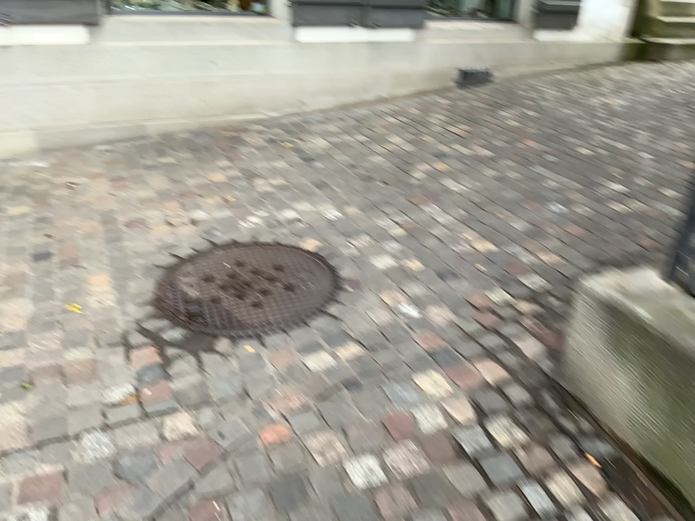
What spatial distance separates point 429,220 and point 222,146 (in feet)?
5.49

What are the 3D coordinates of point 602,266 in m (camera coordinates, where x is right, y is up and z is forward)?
(1.13, -0.02, 2.50)

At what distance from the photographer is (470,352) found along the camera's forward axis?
6.68 feet

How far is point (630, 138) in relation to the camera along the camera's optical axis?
13.2ft

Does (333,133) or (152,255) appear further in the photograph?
(333,133)

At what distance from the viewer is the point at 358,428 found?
5.62 ft

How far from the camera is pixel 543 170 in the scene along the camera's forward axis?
3553mm

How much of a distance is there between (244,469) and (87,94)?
3.12 meters

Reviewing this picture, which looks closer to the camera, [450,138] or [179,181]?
[179,181]

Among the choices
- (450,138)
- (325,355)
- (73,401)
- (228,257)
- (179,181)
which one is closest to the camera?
(73,401)

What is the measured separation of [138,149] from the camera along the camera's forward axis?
389 cm

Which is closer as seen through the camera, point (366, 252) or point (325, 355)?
point (325, 355)

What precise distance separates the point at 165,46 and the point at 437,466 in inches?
135

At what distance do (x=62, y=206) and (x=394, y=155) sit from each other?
199cm

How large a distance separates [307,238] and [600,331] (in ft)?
4.75

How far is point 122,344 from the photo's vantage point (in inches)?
79.5

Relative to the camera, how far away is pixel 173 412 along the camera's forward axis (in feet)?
5.73

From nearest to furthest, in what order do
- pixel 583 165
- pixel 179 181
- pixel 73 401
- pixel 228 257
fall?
pixel 73 401 < pixel 228 257 < pixel 179 181 < pixel 583 165

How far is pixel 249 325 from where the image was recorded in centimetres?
215

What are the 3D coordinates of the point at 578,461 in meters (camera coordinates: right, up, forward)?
(0.67, -0.57, 1.65)

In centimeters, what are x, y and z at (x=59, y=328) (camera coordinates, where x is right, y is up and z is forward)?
(-102, -25, 210)

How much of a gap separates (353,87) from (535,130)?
150cm

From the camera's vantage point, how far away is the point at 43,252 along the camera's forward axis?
8.63 ft
